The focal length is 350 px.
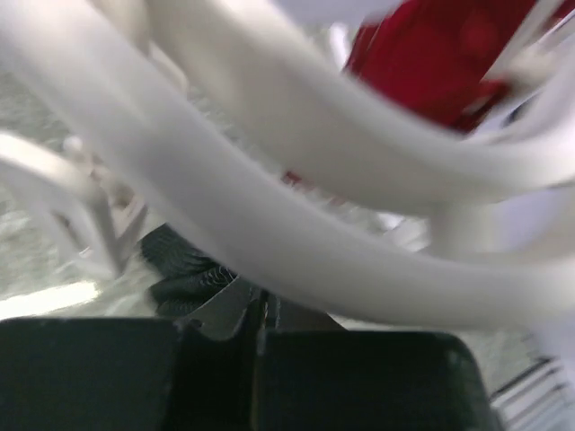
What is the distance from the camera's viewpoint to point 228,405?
6.0cm

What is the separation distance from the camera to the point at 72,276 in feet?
1.254

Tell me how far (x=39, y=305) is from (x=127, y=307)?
0.277 ft

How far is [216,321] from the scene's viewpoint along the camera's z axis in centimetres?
7.6

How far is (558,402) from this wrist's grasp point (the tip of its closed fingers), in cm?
77.4

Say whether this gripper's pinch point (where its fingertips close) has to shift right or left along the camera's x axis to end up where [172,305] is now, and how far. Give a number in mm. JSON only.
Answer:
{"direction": "left", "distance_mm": 125}

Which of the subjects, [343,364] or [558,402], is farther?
[558,402]

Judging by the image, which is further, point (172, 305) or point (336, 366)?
point (172, 305)

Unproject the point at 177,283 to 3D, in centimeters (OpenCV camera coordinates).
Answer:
(-12.6, 7.6, 40.6)

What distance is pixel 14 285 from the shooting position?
360 mm

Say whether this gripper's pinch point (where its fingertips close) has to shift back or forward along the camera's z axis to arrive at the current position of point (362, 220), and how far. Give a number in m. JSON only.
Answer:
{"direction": "forward", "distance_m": 0.414}

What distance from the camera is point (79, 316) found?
37.6 cm

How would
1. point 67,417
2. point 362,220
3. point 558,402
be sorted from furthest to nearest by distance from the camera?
point 558,402
point 362,220
point 67,417

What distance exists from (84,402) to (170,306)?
403 mm

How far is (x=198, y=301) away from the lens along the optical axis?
404 mm

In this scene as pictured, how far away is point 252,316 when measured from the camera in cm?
8.1

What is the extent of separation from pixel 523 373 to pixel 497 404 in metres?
0.098

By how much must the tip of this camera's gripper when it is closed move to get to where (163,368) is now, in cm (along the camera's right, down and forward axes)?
(-0.6, -0.3, -11.6)

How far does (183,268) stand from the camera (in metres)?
0.415

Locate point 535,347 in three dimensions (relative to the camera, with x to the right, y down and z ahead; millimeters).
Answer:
(484, 252, 673)

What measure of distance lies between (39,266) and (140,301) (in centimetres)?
11.0

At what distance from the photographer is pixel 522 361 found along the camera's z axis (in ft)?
2.103

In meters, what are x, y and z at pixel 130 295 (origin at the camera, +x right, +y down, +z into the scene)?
(-0.178, 0.090, 0.401)

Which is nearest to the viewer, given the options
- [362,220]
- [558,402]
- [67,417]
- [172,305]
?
[67,417]

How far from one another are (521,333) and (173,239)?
660 mm

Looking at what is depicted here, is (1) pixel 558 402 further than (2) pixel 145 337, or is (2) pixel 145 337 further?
(1) pixel 558 402
